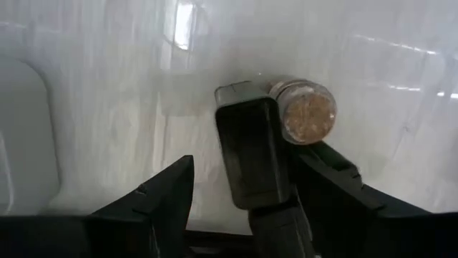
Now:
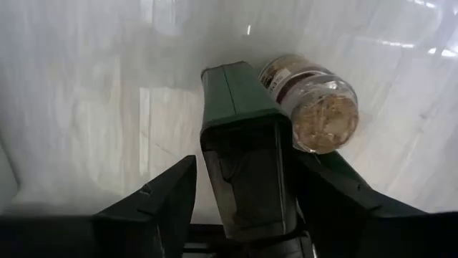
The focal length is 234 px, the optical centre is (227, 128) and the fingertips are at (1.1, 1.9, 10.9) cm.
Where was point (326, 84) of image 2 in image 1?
[307, 87]
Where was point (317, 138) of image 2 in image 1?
[304, 129]
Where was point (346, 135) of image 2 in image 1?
[326, 125]
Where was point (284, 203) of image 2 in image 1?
[278, 174]
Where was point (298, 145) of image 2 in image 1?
[290, 136]
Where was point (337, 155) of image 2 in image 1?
[325, 146]
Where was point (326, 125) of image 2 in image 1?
[310, 118]
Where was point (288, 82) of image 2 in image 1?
[281, 90]
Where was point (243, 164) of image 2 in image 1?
[246, 136]
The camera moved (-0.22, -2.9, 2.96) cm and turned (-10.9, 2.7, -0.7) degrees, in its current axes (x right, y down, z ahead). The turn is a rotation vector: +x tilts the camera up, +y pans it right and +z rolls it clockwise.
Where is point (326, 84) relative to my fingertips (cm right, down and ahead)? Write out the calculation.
Same point in image 1: (307, 87)
Lens distortion: small
Corrected for the turn = (307, 87) rotated by (10.9, -2.7, 0.7) degrees = (299, 41)
Disparity in y = 41 − 84 = -43 px
Pixels from centre = 41 − 128 = -87 px
Depth = (focal length × move down − pixels from centre × move ahead) / disparity = (234 × (-2.9) − (-87) × 2.96) / (-43) = (-678.6 − (-257.52)) / (-43) = -421.08 / (-43) = 9.8 cm
Right of the camera = (x − centre x) × depth / focal length = (326 − 227) × 9.8 / 234 = 4.1 cm
Down from the camera = (y − centre y) × depth / focal length = (84 − 128) × 9.8 / 234 = -1.8 cm
Offset = (right, down, depth) − fingertips = (4.1, -1.8, 9.8) − (1.1, 1.9, 10.9) = (3.0, -3.7, -1.1) cm
Between the fingers? no
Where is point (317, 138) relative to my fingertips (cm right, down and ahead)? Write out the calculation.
Same point in image 1: (304, 129)
Lens distortion: small
Corrected for the turn = (304, 129) rotated by (10.9, -2.7, 0.7) degrees = (293, 85)
Disparity in y = 85 − 138 = -53 px
Pixels from centre = 85 − 128 = -43 px
Depth = (focal length × move down − pixels from centre × move ahead) / disparity = (234 × (-2.9) − (-43) × 2.96) / (-53) = (-678.6 − (-127.28)) / (-53) = -551.32 / (-53) = 10.4 cm
Right of the camera = (x − centre x) × depth / focal length = (317 − 227) × 10.4 / 234 = 4.0 cm
Down from the camera = (y − centre y) × depth / focal length = (138 − 128) × 10.4 / 234 = 0.4 cm
Offset = (right, down, depth) − fingertips = (4.0, 0.4, 10.4) − (1.1, 1.9, 10.9) = (2.9, -1.5, -0.5) cm
Between the fingers? maybe
